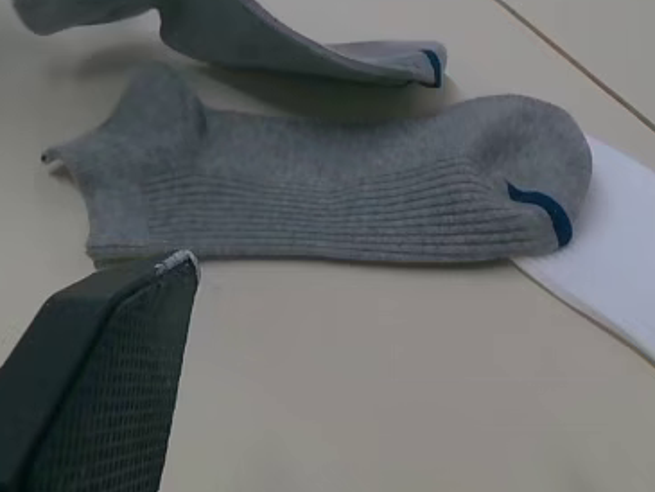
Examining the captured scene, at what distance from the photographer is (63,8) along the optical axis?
0.294 metres

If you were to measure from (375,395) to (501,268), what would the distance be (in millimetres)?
67

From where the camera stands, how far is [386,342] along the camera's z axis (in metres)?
0.212

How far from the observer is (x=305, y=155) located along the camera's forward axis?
0.870 feet

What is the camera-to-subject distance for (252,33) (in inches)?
10.85

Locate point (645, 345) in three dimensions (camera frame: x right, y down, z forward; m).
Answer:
(0.099, 0.031, 0.215)

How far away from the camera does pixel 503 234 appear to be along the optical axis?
239 millimetres

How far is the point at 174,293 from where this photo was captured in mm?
96

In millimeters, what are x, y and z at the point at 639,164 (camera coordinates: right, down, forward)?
(126, -33, 275)

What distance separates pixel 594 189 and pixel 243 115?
0.462 feet

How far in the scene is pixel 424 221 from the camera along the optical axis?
0.798 ft

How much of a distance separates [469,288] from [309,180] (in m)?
0.070

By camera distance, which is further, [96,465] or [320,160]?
[320,160]

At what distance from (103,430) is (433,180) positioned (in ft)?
0.631

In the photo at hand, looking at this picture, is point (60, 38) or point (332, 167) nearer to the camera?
point (332, 167)

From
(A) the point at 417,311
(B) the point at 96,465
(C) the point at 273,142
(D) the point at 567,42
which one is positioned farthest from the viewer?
(D) the point at 567,42

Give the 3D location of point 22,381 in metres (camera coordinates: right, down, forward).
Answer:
(-0.028, 0.012, 0.066)

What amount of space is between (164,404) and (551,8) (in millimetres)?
349

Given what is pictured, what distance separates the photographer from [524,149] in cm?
26.3

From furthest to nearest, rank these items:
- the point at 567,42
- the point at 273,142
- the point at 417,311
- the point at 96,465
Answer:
the point at 567,42 → the point at 273,142 → the point at 417,311 → the point at 96,465

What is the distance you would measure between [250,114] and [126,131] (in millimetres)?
50

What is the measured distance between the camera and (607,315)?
22.2cm

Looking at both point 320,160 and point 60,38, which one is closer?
point 320,160
